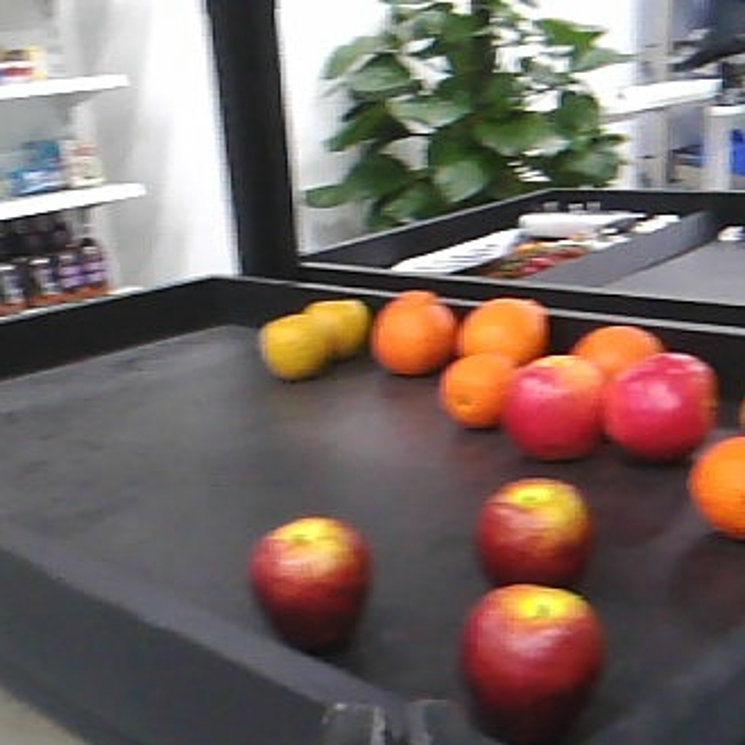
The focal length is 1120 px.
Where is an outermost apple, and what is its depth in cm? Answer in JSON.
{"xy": [313, 560], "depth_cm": 68.4}
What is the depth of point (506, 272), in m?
1.73
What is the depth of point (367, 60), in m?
3.17
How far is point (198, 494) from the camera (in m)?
1.01
